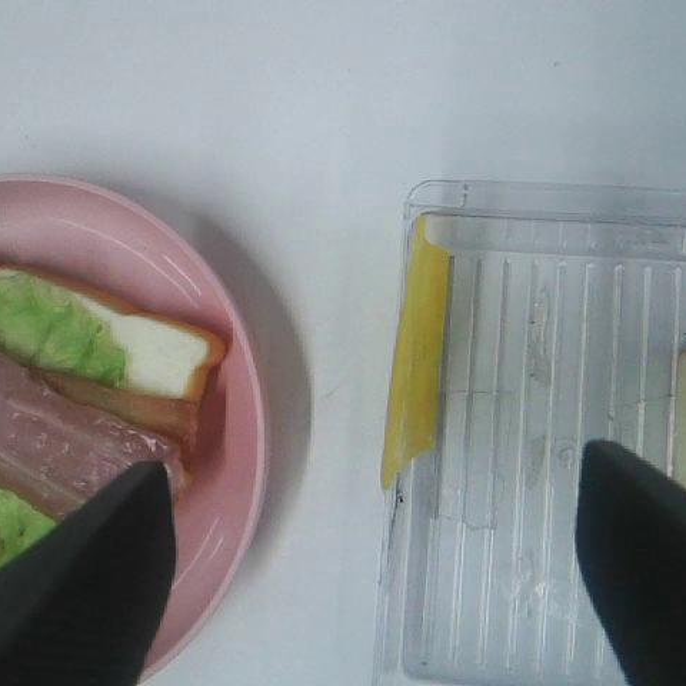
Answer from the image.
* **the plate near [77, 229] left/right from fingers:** Left: 4.5 inches.
